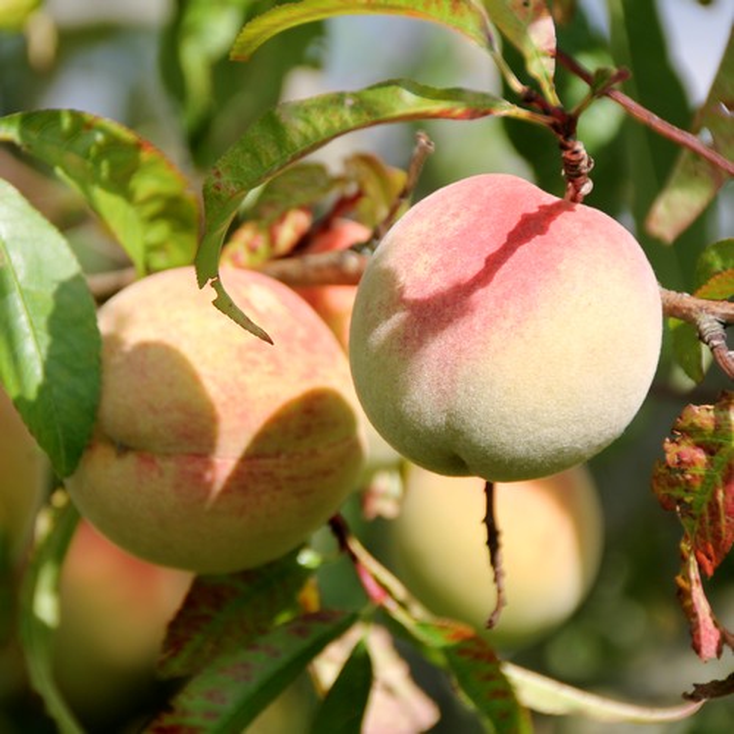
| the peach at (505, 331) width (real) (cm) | 6.7 |
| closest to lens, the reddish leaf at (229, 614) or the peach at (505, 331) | peach |
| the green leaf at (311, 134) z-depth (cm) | 39.7 |
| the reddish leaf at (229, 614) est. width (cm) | 2.2 |
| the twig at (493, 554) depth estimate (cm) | 44.9 |
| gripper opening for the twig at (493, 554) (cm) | 0.3 |
